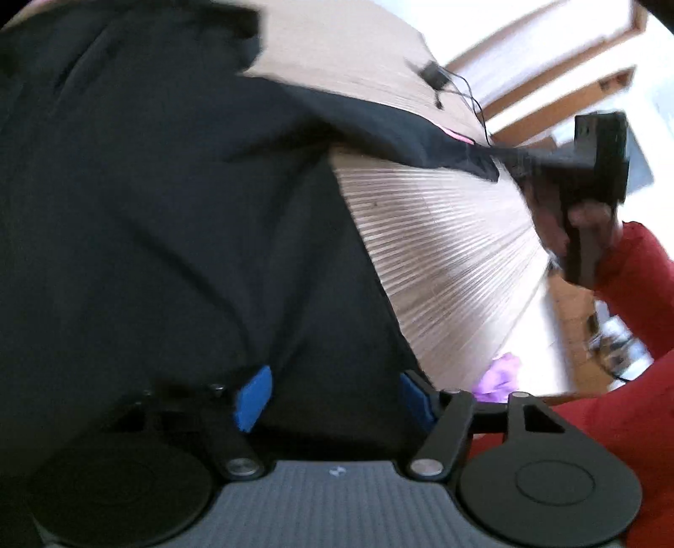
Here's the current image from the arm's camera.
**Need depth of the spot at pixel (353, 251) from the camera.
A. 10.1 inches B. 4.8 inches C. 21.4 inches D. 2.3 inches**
A. 10.1 inches

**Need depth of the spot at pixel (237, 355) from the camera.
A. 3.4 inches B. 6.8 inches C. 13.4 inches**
B. 6.8 inches

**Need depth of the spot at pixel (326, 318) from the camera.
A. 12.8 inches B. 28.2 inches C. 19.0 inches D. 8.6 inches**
D. 8.6 inches

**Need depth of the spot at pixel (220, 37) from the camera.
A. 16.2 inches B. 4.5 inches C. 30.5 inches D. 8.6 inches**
D. 8.6 inches

